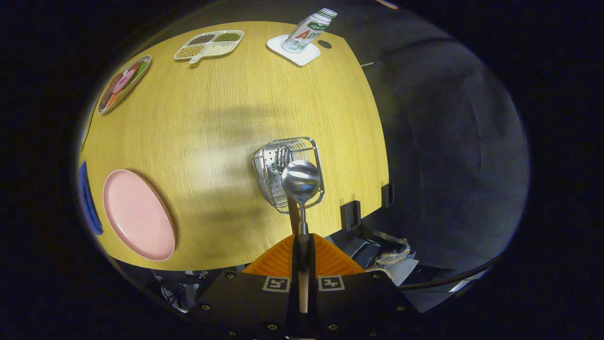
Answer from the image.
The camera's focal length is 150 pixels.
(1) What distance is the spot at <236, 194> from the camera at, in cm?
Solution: The spot at <236, 194> sits about 25.8 cm away.
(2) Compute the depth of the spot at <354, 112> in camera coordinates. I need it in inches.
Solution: Roughly 15.6 in.
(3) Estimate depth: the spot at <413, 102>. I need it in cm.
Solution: Its depth is about 51.4 cm.
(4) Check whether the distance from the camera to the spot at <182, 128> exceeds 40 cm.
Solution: no
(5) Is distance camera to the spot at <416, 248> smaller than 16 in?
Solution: no
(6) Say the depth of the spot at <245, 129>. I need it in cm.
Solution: That's 26.0 cm.
